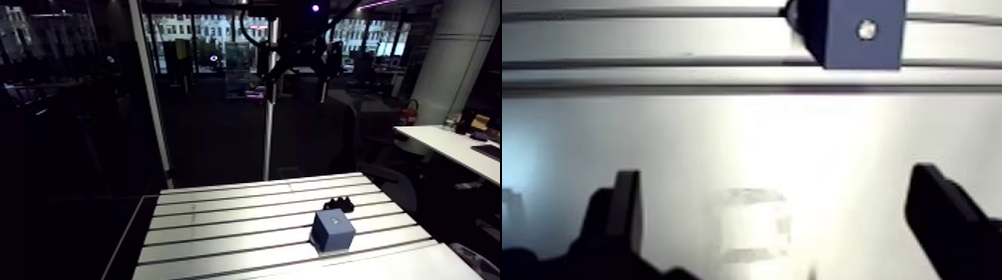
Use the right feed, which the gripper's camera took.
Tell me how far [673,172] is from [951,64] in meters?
0.325

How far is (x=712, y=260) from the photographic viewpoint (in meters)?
0.638

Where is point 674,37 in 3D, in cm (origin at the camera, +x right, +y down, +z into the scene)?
(-7.4, -10.0, 52.6)

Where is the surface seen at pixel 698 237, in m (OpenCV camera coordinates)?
(-0.059, 0.109, 0.613)

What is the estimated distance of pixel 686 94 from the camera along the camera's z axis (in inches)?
21.29

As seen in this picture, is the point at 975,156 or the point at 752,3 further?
the point at 975,156

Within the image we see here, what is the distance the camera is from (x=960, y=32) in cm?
56.6

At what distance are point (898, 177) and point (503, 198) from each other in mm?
440

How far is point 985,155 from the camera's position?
2.044 ft

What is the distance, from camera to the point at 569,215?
0.582 meters

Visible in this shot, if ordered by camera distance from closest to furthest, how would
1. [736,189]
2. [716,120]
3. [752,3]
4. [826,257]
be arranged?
[752,3], [716,120], [736,189], [826,257]

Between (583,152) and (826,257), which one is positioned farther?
(826,257)

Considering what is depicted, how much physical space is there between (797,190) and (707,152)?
11.2cm

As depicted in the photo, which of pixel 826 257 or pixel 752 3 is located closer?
pixel 752 3

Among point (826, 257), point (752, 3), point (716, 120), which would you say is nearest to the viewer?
point (752, 3)

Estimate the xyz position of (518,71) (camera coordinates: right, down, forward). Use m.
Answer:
(-0.232, -0.068, 0.517)

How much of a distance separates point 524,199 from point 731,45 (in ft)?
0.905

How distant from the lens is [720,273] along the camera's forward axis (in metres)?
0.641

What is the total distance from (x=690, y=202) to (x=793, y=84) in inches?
6.56

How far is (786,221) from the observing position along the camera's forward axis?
0.621m

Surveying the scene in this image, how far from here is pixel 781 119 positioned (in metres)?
0.567

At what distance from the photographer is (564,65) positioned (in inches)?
20.64

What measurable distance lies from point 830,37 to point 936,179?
330 millimetres
